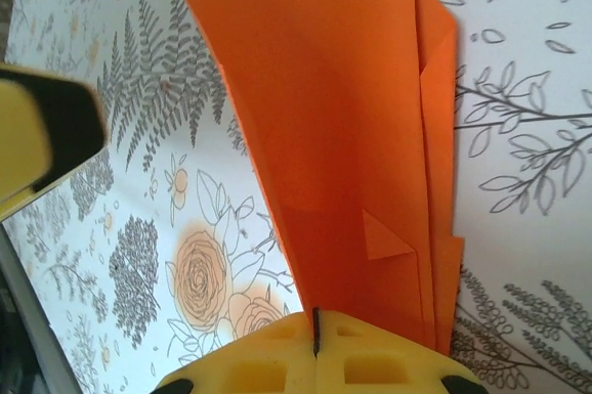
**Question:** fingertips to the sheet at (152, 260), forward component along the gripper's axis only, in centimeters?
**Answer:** 8.4 centimeters

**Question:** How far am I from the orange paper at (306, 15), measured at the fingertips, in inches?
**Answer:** 3.4 inches

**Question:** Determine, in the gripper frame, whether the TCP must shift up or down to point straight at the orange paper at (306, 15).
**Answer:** up

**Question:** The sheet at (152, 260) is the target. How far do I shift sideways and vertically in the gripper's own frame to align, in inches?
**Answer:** left: 3.0 inches, then down: 1.7 inches

